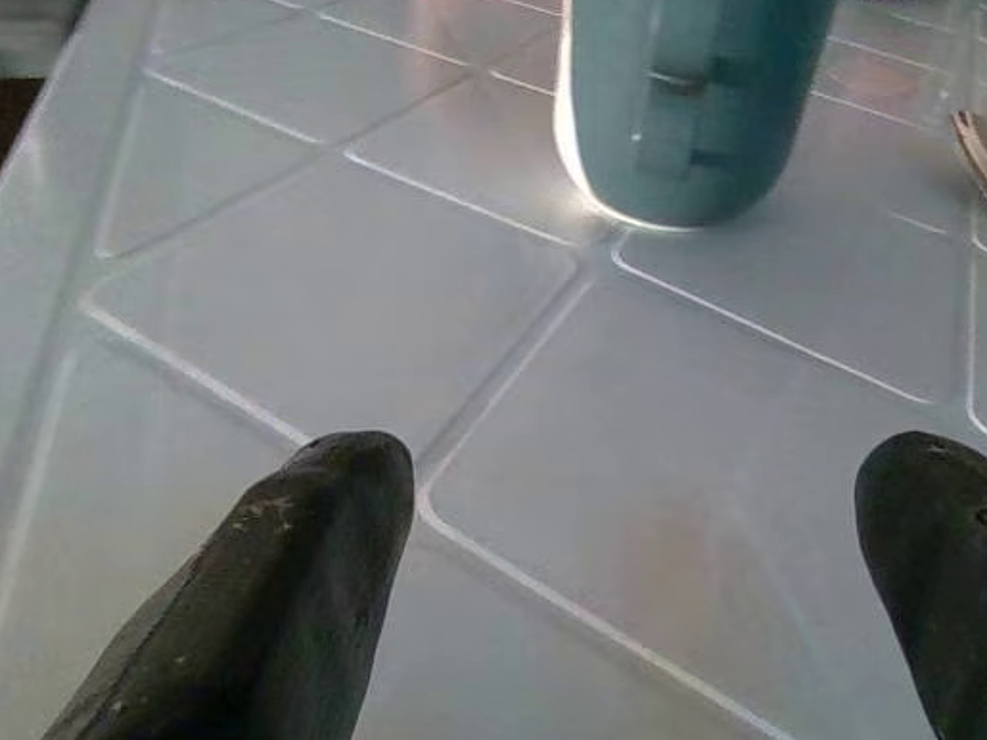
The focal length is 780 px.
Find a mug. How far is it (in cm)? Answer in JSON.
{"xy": [698, 89], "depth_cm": 19.7}
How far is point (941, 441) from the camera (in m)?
0.10
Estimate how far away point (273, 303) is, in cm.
18.9
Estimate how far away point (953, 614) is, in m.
0.08
